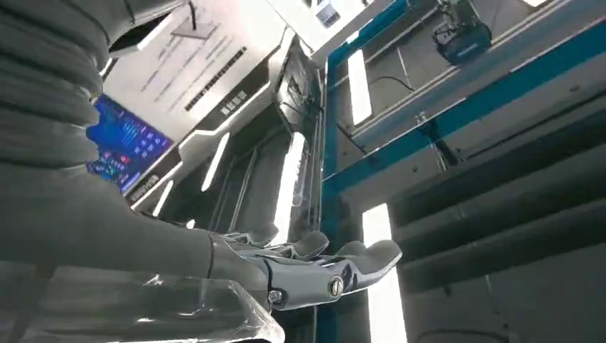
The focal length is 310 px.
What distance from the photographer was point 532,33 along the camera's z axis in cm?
193.3

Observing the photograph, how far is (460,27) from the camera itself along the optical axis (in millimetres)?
1902

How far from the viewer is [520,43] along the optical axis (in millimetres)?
1974
